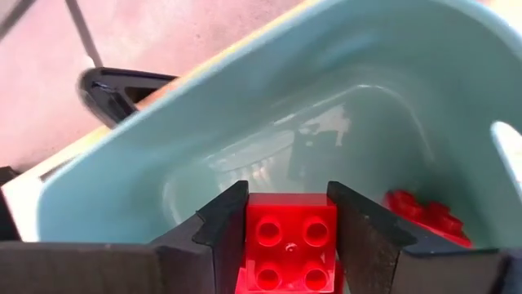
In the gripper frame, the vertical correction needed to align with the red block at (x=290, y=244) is 0.007 metres down.
